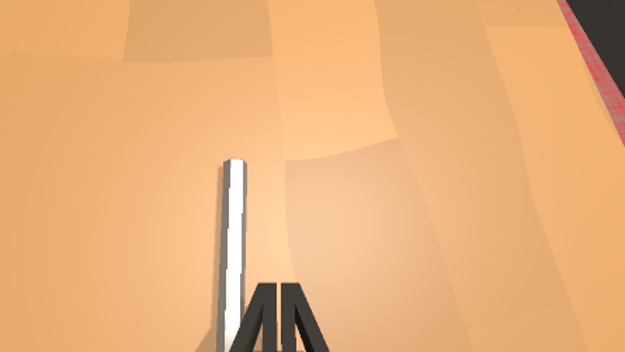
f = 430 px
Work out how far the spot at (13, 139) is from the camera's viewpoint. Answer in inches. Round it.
It's roughly 5in from the lens.
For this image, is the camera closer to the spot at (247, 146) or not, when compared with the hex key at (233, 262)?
no
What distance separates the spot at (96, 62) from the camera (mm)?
About 140mm from the camera.
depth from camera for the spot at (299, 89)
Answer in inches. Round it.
Roughly 6in.
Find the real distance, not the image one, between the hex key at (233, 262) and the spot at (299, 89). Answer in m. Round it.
Best guess: 0.07m.
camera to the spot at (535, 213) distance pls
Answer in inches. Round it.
Looks like 7in.
